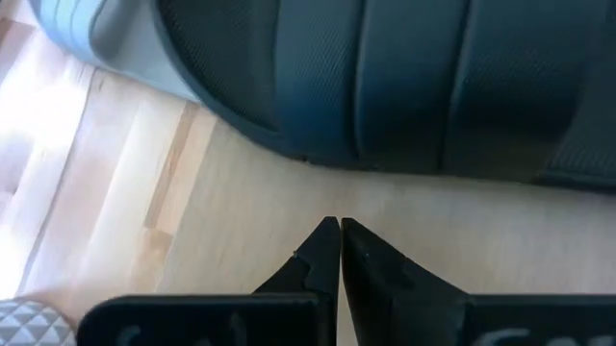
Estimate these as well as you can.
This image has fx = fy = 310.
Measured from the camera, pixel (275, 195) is 271 millimetres away.
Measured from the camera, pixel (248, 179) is 275 millimetres away.
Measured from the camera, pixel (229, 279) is 266 millimetres away.
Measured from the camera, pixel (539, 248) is 249 millimetres away.
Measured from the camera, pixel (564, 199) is 251 millimetres away.
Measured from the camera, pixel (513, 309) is 35 millimetres away.
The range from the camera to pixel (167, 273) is 271 millimetres.
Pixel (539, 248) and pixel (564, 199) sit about 45 millimetres from each other.
